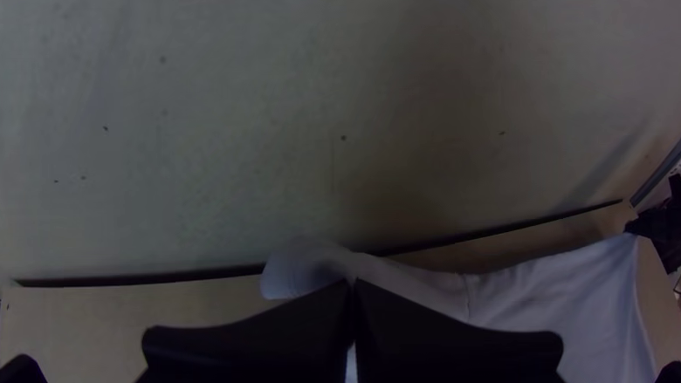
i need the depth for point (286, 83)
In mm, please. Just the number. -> 160
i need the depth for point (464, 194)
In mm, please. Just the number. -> 296
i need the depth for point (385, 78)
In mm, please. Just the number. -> 173
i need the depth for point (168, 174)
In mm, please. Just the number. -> 185
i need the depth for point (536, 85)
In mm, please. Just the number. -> 198
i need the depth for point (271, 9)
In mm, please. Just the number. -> 124
